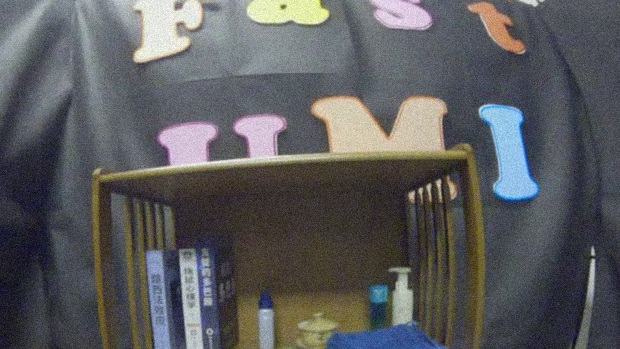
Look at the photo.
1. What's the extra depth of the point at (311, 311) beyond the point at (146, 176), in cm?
26.5 centimeters
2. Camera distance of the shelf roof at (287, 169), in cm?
52.4 centimeters
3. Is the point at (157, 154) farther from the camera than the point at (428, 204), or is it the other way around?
the point at (157, 154)
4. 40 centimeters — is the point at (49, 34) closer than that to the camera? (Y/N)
N
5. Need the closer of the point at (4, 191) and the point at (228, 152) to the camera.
the point at (4, 191)
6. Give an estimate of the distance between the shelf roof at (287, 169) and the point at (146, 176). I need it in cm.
20.6 centimeters
